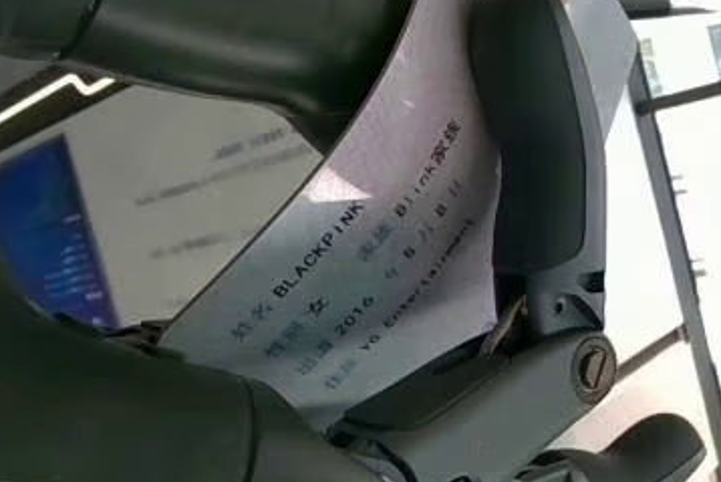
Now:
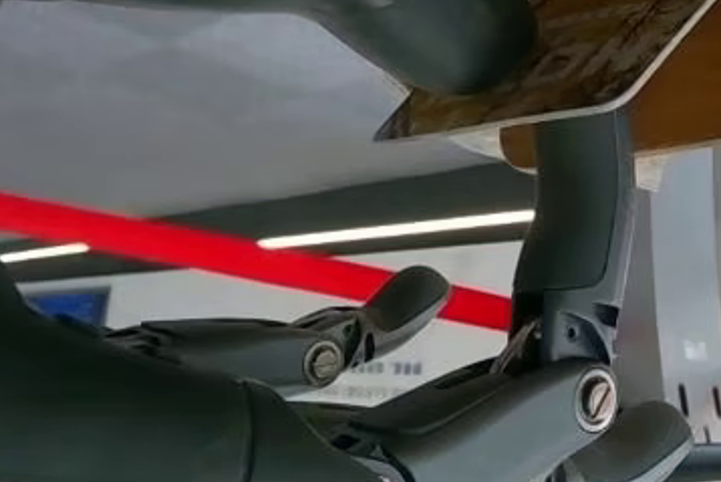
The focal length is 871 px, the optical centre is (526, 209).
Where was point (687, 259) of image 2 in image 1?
out of view
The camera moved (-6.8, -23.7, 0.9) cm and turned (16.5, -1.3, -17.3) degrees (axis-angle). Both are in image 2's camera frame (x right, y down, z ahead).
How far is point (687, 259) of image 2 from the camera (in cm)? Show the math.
Match in image 1: out of view, so can't triangulate
Depth by eye ≈ 137.3 cm
